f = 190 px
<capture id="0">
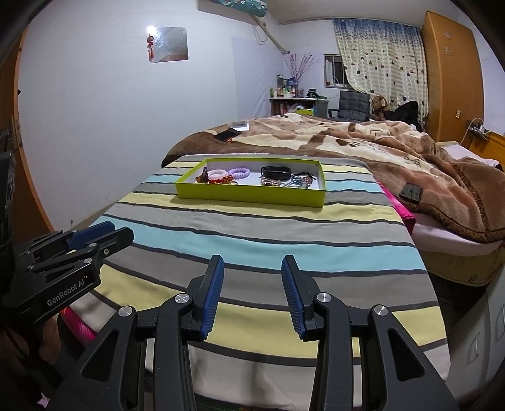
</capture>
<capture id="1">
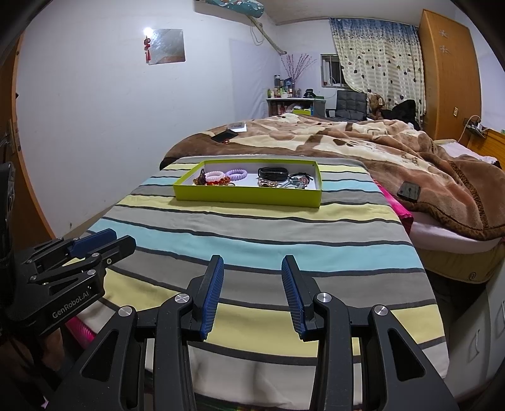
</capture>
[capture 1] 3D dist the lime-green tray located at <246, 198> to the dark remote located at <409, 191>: 546mm
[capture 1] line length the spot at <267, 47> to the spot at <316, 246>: 3053mm
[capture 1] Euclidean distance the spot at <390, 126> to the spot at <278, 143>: 931mm
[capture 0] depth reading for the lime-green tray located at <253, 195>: 326mm
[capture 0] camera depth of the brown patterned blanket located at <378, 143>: 912mm
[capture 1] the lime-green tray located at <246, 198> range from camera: 332mm
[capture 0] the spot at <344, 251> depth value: 220mm
